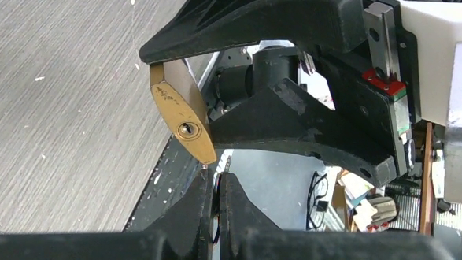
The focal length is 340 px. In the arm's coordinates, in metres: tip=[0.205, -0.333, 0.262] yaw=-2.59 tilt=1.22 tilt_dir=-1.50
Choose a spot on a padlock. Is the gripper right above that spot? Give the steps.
Padlock: at (182, 112)
Where the gripper would land: (0, 173)
Error right in the picture ≈ 0.015 m
Error up in the picture ≈ 0.033 m
Picture right, in the arm's axes = (cos(yaw), sin(yaw)) = (cos(-2.59), sin(-2.59)) = (-0.852, -0.524)
Picture up, in the arm's axes = (-sin(yaw), cos(yaw)) = (0.524, -0.852)
Move = error right × picture right + error up × picture up = 0.015 × (-0.852, -0.524) + 0.033 × (0.524, -0.852) = (0.005, -0.036) m
Target = tip + move = (0.205, -0.333) + (0.005, -0.036) = (0.210, -0.369) m
Length of the move = √(0.005² + (-0.036)²) = 0.036 m
Lined up (within 0.02 m)? 0.036 ≥ 0.02, so no
